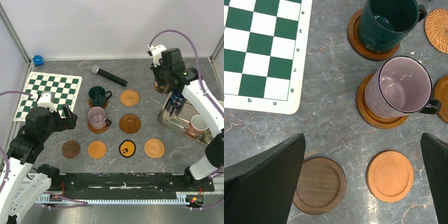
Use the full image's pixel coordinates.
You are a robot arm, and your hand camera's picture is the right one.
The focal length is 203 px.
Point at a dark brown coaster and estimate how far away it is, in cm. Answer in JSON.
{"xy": [319, 184], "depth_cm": 32.6}
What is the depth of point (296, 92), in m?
0.34
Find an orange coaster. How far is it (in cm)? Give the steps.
Location: (390, 176)
Edge pixels: (389, 150), (389, 202)
Apparent size = 202 - 150 = 52 px
Actual size ~ 9.0 cm
Depth = focal length * actual size / apparent size = 203 * 9.0 / 52 = 35.1 cm
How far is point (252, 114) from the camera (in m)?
0.32
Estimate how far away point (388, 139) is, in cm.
37.9
